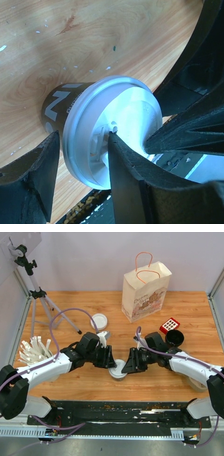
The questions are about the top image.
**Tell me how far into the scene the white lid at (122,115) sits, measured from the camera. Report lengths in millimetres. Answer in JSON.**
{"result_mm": 142}

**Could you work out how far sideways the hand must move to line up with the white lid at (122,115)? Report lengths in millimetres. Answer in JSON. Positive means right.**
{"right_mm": 27}

